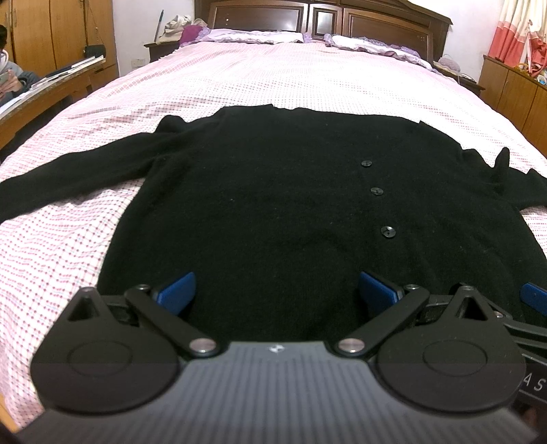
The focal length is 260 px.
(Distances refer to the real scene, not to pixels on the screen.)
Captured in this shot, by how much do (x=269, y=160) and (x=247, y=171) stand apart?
31mm

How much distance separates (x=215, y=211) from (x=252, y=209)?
0.03 metres

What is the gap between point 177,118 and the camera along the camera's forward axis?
323 mm

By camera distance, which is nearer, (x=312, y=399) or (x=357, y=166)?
(x=312, y=399)

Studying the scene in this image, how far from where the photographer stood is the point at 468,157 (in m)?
0.31

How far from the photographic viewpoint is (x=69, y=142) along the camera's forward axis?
0.32 meters

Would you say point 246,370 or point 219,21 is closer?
point 246,370

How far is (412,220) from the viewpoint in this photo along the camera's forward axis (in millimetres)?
218

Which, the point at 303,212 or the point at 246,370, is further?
the point at 303,212

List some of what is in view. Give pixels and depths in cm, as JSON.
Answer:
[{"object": "black cardigan", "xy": [259, 191], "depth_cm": 23.0}, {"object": "bed", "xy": [273, 79], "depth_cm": 47.7}]

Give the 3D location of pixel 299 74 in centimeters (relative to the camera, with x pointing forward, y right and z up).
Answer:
(58.4, 5.9, 35.0)

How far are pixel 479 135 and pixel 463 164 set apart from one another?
0.23 m

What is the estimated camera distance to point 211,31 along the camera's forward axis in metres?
1.49

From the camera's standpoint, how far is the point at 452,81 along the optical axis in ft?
3.84

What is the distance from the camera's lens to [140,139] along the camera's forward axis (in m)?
0.30

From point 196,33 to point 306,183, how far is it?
186.8 cm

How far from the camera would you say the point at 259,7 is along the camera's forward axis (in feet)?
5.02

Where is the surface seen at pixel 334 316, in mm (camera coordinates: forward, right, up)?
(146, 36, -66)
